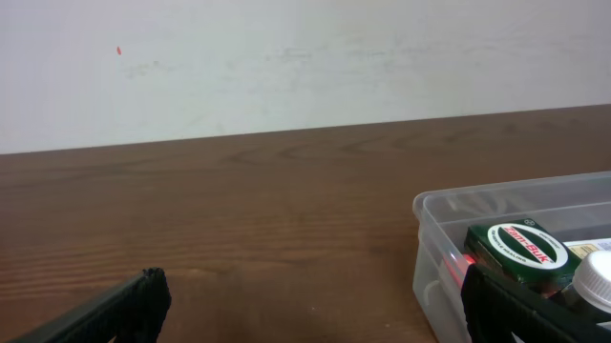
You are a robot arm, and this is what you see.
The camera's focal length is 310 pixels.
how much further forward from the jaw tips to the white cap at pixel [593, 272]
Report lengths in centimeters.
About 5.2 centimeters
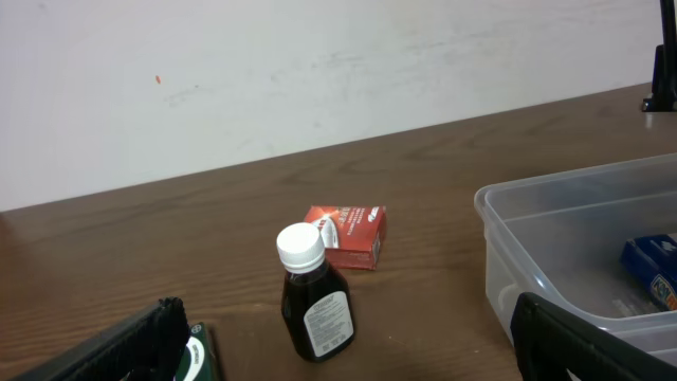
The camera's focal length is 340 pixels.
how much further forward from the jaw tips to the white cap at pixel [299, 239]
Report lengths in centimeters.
About 11.5 centimeters
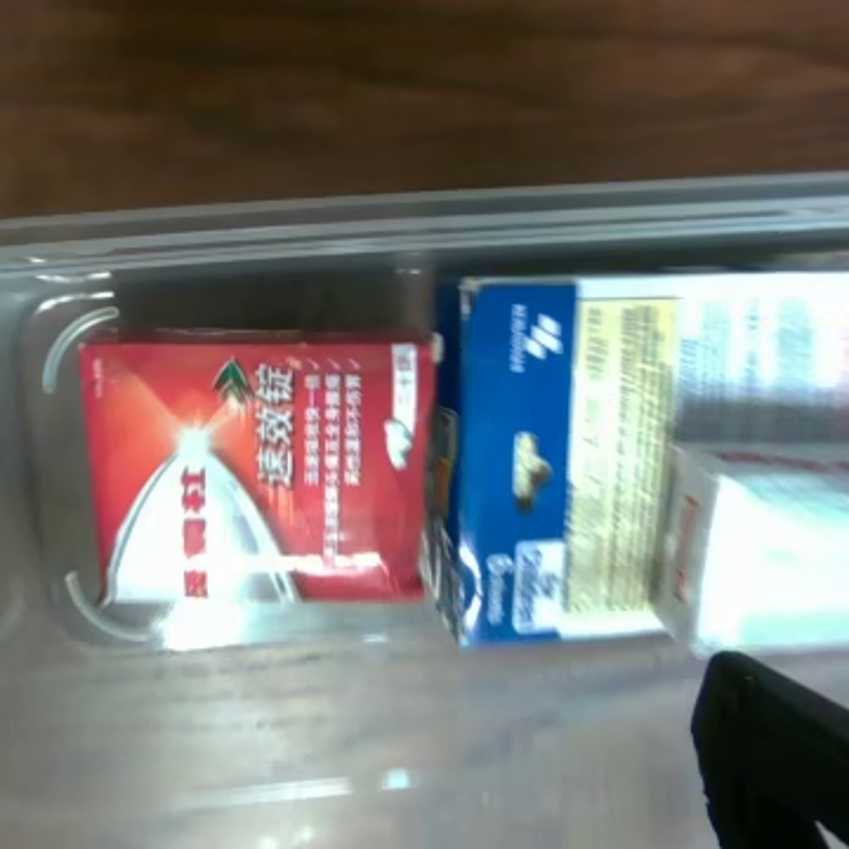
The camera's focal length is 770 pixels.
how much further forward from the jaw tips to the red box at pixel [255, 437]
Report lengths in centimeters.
About 9.7 centimeters
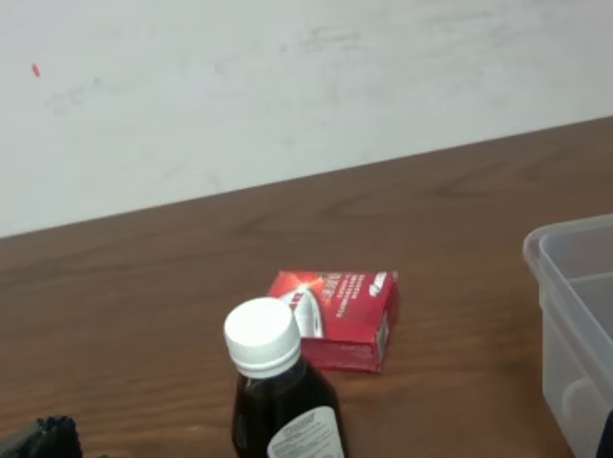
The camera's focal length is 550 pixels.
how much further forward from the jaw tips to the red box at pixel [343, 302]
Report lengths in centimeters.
About 22.8 centimeters
